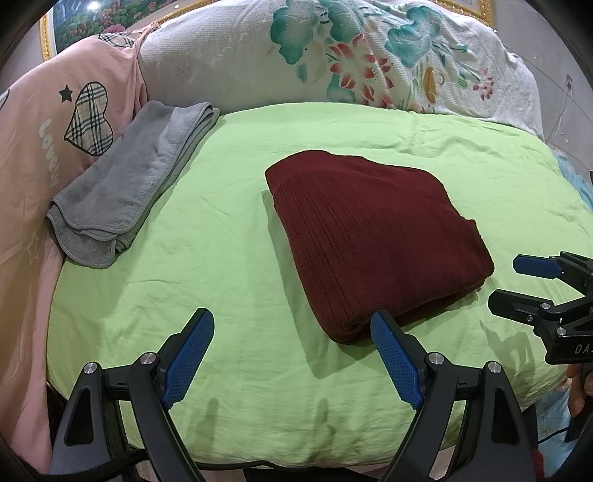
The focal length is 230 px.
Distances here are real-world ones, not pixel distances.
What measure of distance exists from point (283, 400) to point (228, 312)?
0.109m

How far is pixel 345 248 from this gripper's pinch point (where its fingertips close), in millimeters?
78

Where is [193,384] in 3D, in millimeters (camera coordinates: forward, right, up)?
(185, -98, -134)

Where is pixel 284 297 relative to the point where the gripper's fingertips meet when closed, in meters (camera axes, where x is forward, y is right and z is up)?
(0.111, -0.007, -0.016)

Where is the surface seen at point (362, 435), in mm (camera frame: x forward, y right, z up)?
(148, 63, -165)

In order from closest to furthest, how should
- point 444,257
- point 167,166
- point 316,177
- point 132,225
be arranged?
point 444,257
point 316,177
point 132,225
point 167,166

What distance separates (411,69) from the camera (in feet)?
1.405

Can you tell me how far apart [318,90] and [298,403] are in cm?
65.9

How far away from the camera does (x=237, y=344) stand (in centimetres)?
21.0

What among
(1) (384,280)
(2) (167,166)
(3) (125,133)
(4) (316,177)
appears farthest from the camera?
(3) (125,133)

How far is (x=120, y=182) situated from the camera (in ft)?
1.176

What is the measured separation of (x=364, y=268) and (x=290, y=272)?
10.5 cm

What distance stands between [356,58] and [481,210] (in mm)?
470

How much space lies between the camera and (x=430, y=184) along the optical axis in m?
0.279

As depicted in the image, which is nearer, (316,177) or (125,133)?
(316,177)

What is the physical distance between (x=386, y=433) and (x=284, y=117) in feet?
2.020

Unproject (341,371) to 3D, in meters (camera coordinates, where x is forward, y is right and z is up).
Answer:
(0.185, 0.046, -0.111)

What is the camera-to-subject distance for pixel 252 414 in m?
0.167

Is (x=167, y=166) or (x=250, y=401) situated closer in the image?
(x=250, y=401)

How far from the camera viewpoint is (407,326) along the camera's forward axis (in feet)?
0.663

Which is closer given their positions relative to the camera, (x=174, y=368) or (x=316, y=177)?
(x=174, y=368)

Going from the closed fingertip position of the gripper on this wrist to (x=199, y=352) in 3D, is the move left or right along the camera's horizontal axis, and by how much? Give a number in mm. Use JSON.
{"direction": "left", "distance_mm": 44}

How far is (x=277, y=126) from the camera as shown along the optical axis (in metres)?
0.480

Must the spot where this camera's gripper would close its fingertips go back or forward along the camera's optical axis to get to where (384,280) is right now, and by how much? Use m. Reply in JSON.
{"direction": "forward", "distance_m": 0.040}

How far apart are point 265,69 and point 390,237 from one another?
550 mm

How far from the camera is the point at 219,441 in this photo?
0.153 metres

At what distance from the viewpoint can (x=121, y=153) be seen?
0.431 m
